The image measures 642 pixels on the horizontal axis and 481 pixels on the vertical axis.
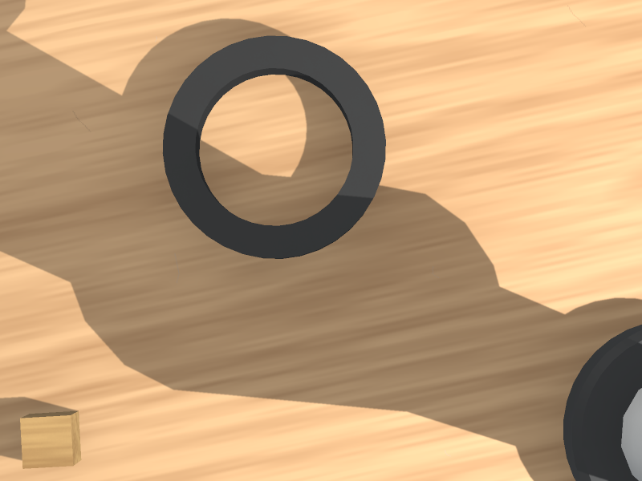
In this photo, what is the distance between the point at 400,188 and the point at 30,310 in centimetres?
19.3

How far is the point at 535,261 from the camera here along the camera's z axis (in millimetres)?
772

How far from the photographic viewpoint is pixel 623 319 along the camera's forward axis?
30.37 inches

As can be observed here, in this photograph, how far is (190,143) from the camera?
0.750 meters

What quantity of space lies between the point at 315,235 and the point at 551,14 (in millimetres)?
163

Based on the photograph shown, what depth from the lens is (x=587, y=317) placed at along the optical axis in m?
0.771

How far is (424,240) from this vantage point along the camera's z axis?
2.535 ft

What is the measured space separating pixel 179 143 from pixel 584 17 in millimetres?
211

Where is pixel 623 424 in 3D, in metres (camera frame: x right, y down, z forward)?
(0.142, 0.086, 0.732)

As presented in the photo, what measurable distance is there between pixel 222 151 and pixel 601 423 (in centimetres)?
22.6

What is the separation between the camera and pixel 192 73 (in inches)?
29.57

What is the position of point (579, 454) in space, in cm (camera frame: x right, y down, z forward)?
(12.2, 10.1, 73.6)

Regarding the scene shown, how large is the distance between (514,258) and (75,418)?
0.229 m

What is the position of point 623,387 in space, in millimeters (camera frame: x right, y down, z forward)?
(143, 69, 736)

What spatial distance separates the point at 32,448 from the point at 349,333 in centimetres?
16.3

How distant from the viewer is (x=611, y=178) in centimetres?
77.3

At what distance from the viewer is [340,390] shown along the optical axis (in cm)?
77.1

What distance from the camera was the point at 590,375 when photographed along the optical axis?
2.426ft
